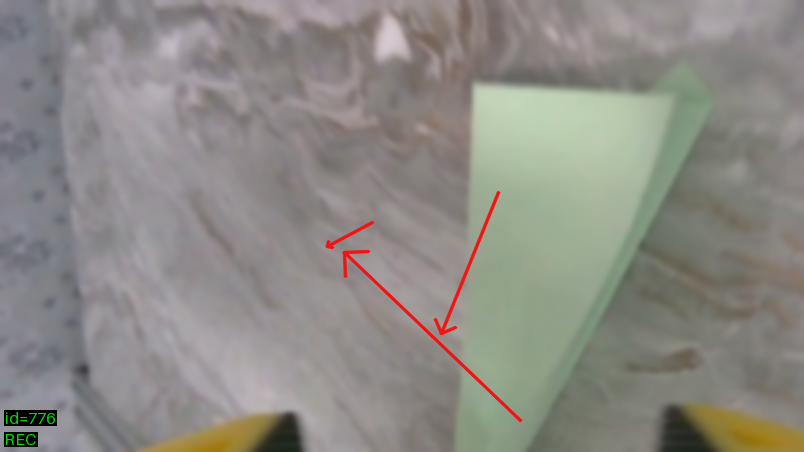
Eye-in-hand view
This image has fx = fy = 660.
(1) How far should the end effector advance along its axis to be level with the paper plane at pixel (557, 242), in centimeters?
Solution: 10.4
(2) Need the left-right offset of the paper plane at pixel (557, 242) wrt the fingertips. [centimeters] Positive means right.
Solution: 2.4
